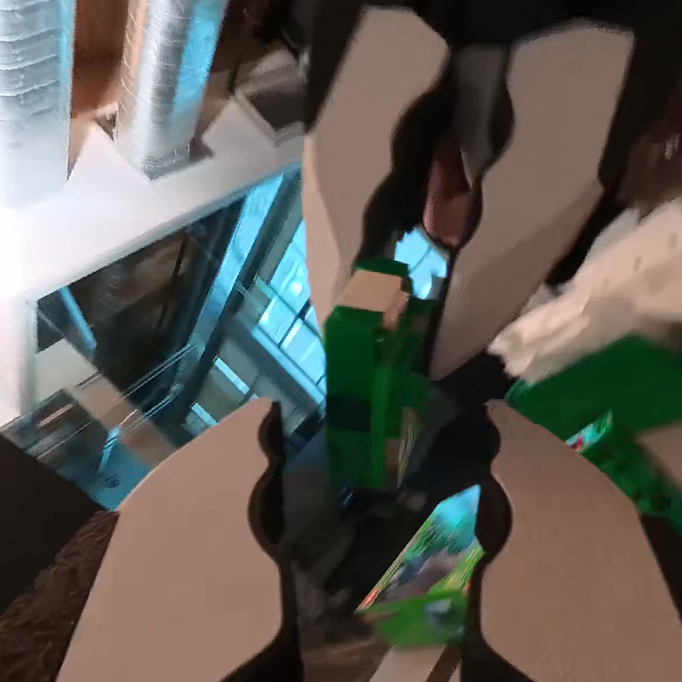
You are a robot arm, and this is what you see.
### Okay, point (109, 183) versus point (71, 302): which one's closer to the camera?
point (109, 183)

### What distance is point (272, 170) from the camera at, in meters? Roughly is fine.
4.1 metres

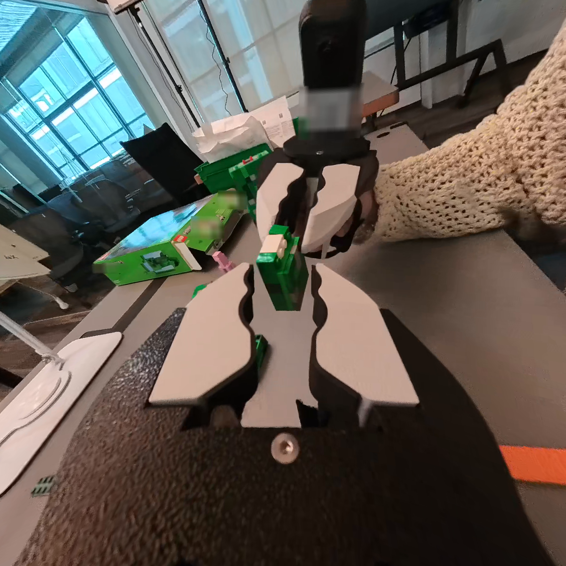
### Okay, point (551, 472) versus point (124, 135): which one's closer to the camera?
point (551, 472)

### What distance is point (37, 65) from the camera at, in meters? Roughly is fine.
3.7 metres

